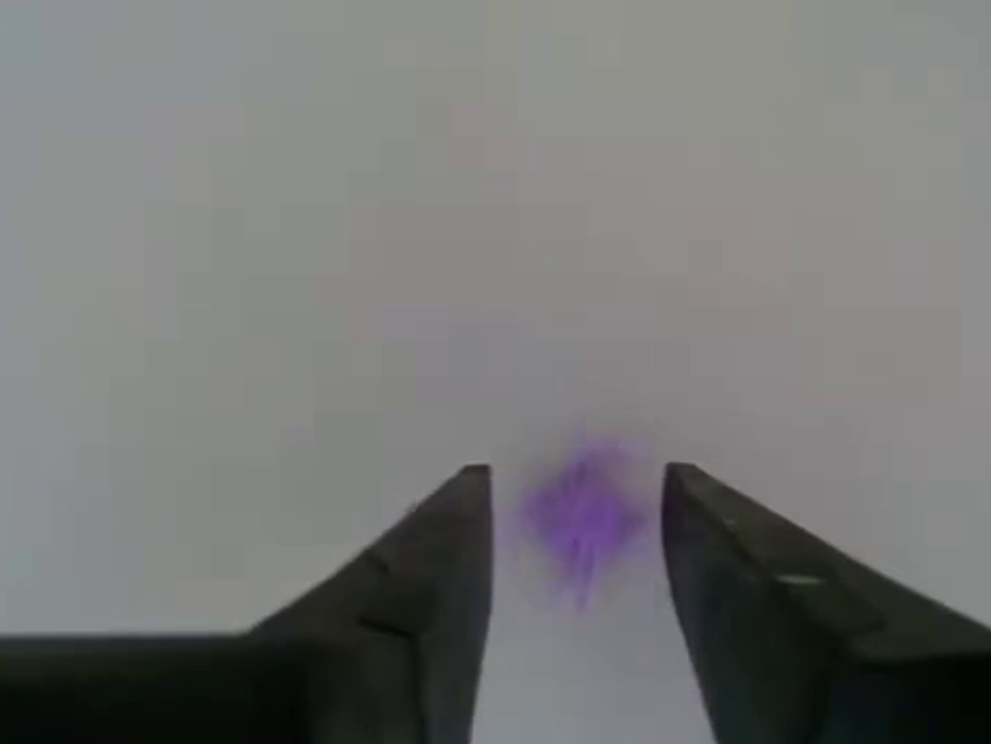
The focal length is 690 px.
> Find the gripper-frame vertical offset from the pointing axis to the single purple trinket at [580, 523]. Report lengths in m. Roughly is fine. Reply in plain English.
Shift 0.02 m down.
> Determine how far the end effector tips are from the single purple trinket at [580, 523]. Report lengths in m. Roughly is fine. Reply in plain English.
Roughly 0.03 m.
